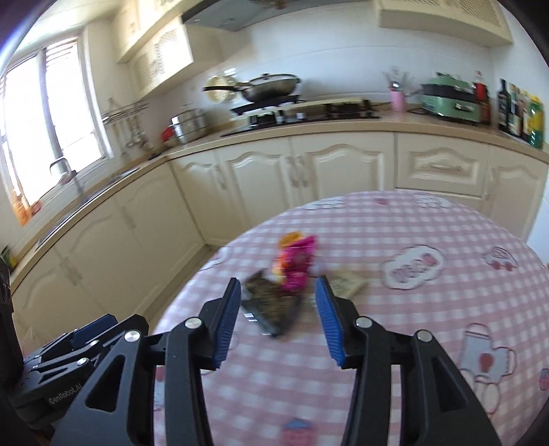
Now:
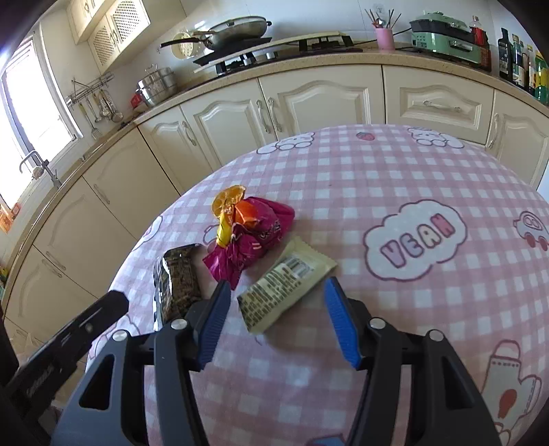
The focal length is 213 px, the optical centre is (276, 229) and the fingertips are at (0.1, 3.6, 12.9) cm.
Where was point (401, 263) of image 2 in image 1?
[402, 281]
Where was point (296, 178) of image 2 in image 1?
[334, 229]
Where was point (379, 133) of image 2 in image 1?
[392, 199]
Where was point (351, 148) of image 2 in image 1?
[372, 210]
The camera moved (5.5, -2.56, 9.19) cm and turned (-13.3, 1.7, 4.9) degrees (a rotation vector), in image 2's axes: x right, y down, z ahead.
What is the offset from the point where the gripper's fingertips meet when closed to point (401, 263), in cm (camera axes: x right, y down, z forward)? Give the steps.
In image 1: (402, 281)
Lens distortion: too large to triangulate
Estimated depth: about 12.2 cm
Right of the camera: about 8.3 cm
Down from the camera: about 2.3 cm
From the fingertips = (right, down, depth) - fingertips = (8.3, 2.3, 12.2) - (0.1, 3.6, 12.9) = (8.2, -1.3, -0.7) cm
Between the fingers? no
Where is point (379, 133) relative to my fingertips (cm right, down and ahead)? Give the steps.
In image 1: (392, 199)
Lens distortion: too large to triangulate
Estimated depth: about 22.7 cm
Right of the camera: about 13.1 cm
Down from the camera: about -12.2 cm
From the fingertips = (right, down, depth) - fingertips = (13.1, -12.2, 22.7) - (0.1, 3.6, 12.9) = (13.0, -15.8, 9.8) cm
Between the fingers? no
